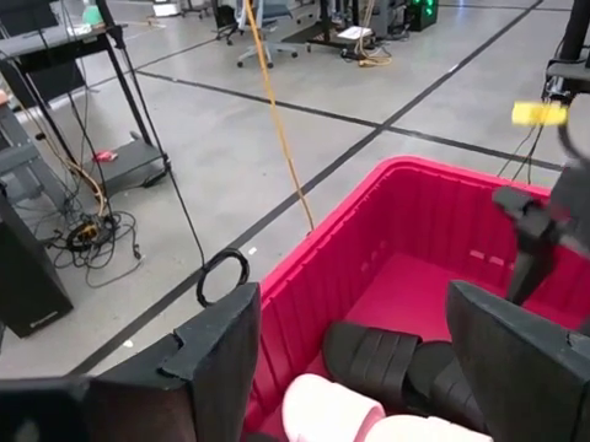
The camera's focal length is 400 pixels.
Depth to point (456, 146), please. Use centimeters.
About 274.0 centimeters
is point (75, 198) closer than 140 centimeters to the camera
No
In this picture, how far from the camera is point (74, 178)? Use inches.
About 111.9 inches
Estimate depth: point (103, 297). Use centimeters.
About 207.4 centimeters
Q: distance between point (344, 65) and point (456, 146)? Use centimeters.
About 208.7 centimeters
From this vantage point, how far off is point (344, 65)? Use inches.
About 171.4 inches
